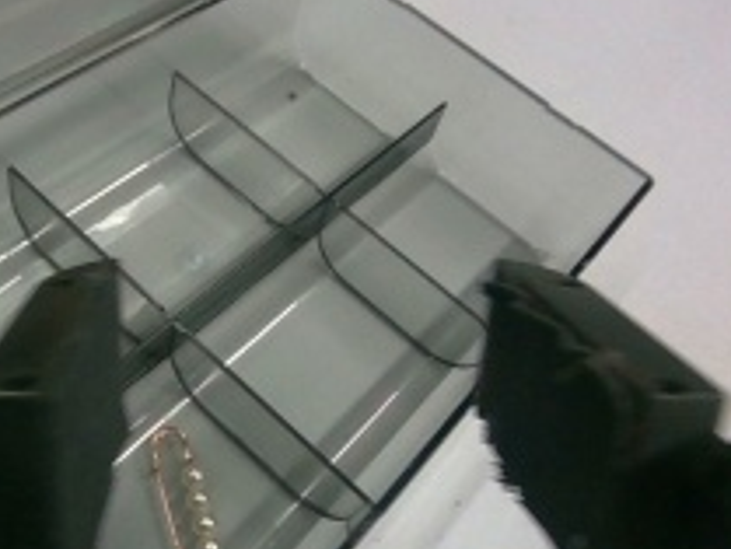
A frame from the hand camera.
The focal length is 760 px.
Depth reading at the spot at (x=351, y=449) (millimeters)? Digits only. Answer: 194
how far away is the spot at (x=187, y=15) from the camera in this shot
I need it in millimeters. Digits only. Answer: 208
Going by depth from the camera, is the spot at (x=117, y=78) the nearer one relative to the spot at (x=568, y=386)? Answer: Nope.
